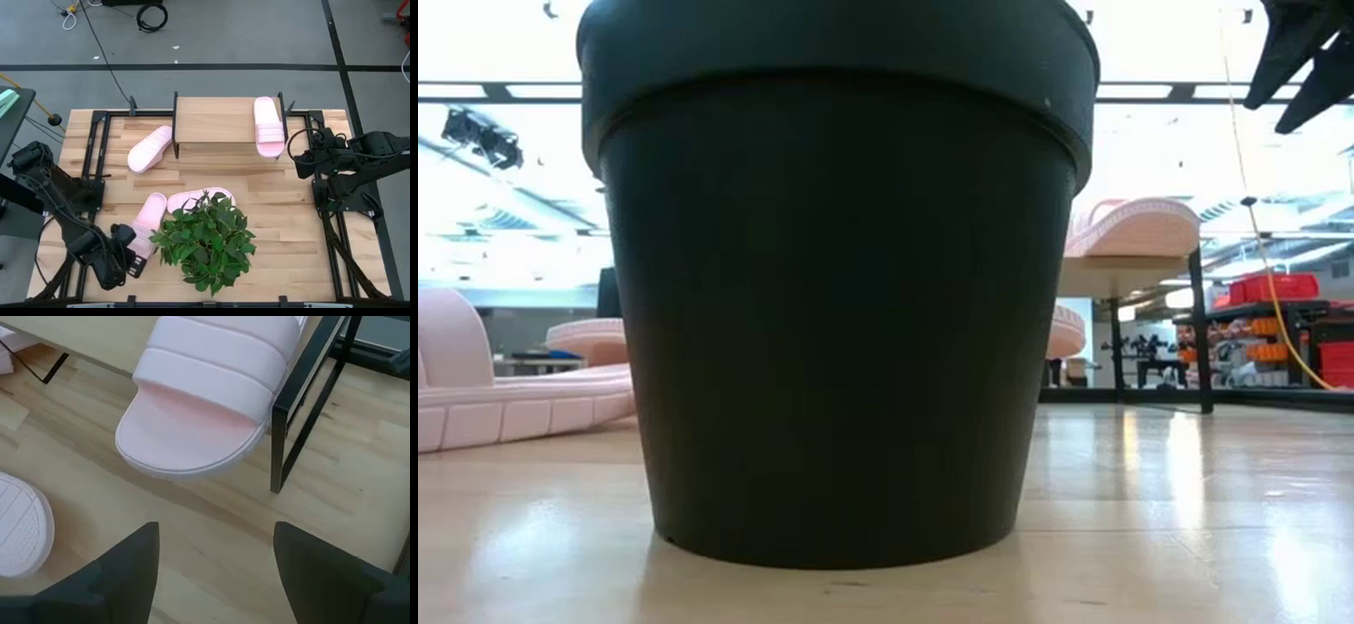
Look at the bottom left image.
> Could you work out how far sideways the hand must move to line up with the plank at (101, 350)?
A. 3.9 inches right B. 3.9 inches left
B. 3.9 inches left
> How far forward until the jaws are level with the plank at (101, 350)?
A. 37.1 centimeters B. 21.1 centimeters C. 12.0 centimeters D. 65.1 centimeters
B. 21.1 centimeters
